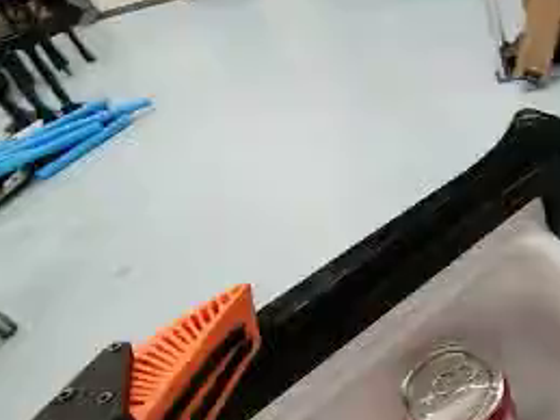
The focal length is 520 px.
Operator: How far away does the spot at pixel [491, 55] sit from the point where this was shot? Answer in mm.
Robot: About 2327 mm from the camera.
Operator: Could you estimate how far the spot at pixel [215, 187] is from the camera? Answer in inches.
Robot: Estimated at 91.1 in.
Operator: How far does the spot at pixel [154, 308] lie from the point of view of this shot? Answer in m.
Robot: About 1.771 m.
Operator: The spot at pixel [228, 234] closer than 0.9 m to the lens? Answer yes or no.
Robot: no
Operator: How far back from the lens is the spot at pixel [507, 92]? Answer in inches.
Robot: Estimated at 78.5 in.
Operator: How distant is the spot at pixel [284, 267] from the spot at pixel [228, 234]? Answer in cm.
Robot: I'd say 36.8 cm.
